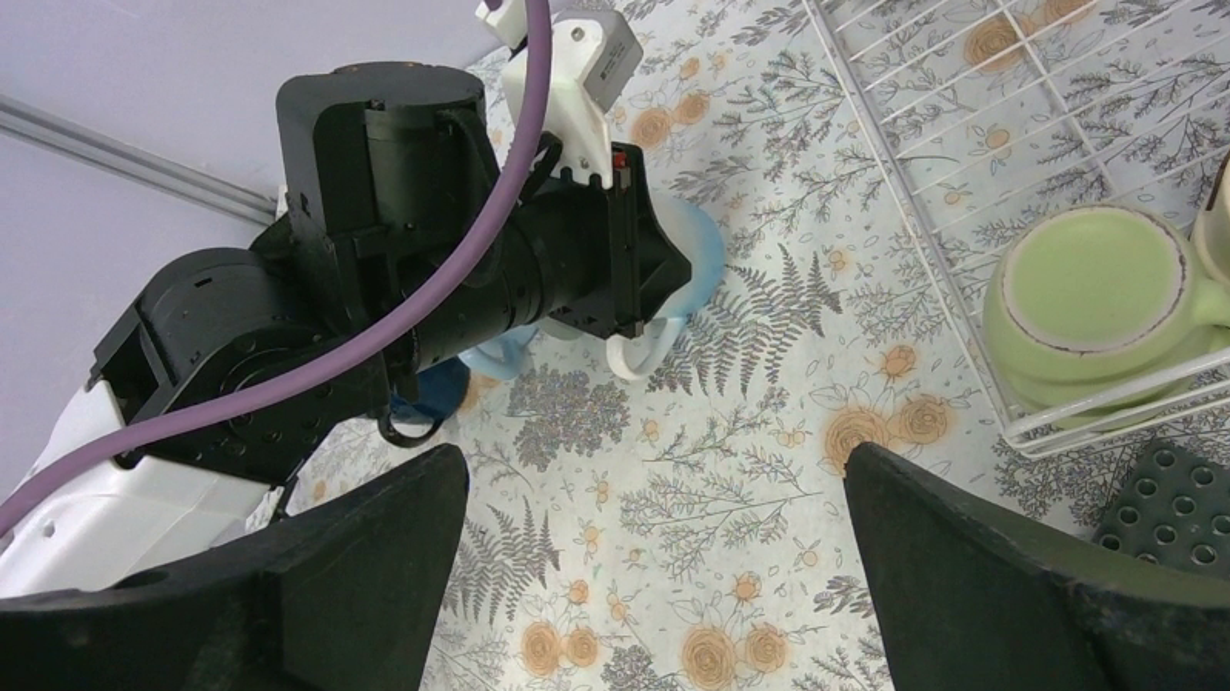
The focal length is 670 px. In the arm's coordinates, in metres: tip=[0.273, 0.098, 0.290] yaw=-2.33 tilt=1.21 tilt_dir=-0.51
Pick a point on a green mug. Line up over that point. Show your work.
Green mug: pixel (1107, 308)
Where the gripper would land: (934, 513)
Offset right in the image ~ 0.094 m
Offset up in the image ~ 0.060 m
Image right, in the arm's axes = (cos(yaw), sin(yaw)) = (cos(-2.33), sin(-2.33)) = (-0.688, -0.725)
Image up, in the arm's axes = (-sin(yaw), cos(yaw)) = (0.725, -0.688)
Move = offset right * image right + offset up * image up = 0.094 * (-0.688, -0.725) + 0.060 * (0.725, -0.688) = (-0.021, -0.109) m
New position = tip + move = (0.273, 0.098) + (-0.021, -0.109) = (0.252, -0.011) m
Distance to move = sqrt((-0.021)**2 + (-0.109)**2) = 0.111 m
Lined up before the move (within 0.02 m)? 0.111 >= 0.02, so no
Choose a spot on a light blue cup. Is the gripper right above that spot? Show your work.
Light blue cup: pixel (501, 357)
Where the gripper would land: (934, 513)
Offset right in the image ~ -0.320 m
Offset up in the image ~ 0.137 m
Image right, in the arm's axes = (cos(yaw), sin(yaw)) = (cos(-2.33), sin(-2.33)) = (-0.688, -0.725)
Image up, in the arm's axes = (-sin(yaw), cos(yaw)) = (0.725, -0.688)
Move = offset right * image right + offset up * image up = -0.320 * (-0.688, -0.725) + 0.137 * (0.725, -0.688) = (0.319, 0.138) m
New position = tip + move = (0.273, 0.098) + (0.319, 0.138) = (0.592, 0.236) m
Distance to move = sqrt(0.319**2 + 0.138**2) = 0.348 m
Lined up (within 0.02 m)? 0.348 >= 0.02, so no
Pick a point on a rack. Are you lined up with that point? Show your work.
Rack: pixel (1039, 106)
Where the gripper would land: (934, 513)
Offset right in the image ~ 0.084 m
Offset up in the image ~ 0.234 m
Image right, in the arm's axes = (cos(yaw), sin(yaw)) = (cos(-2.33), sin(-2.33)) = (-0.688, -0.725)
Image up, in the arm's axes = (-sin(yaw), cos(yaw)) = (0.725, -0.688)
Move = offset right * image right + offset up * image up = 0.084 * (-0.688, -0.725) + 0.234 * (0.725, -0.688) = (0.112, -0.222) m
New position = tip + move = (0.273, 0.098) + (0.112, -0.222) = (0.385, -0.124) m
Distance to move = sqrt(0.112**2 + (-0.222)**2) = 0.249 m
Lined up (within 0.02 m)? 0.249 >= 0.02, so no
